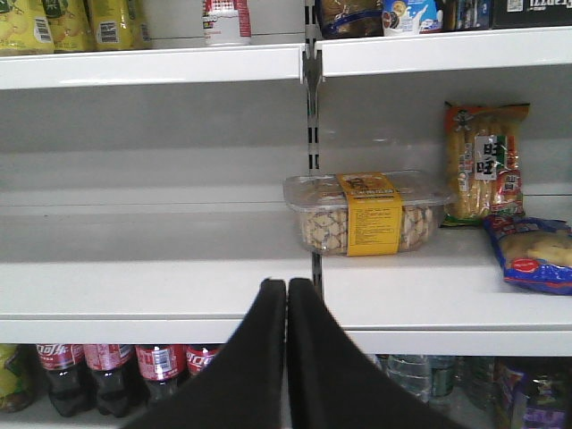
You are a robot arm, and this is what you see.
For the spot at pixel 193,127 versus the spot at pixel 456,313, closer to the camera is the spot at pixel 456,313.
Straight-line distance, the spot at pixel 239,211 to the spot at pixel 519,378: 52.9 centimetres.
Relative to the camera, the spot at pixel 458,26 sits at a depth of 50.1 centimetres.
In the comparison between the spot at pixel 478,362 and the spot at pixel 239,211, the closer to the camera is the spot at pixel 478,362.
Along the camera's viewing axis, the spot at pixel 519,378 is 63.1 centimetres out.
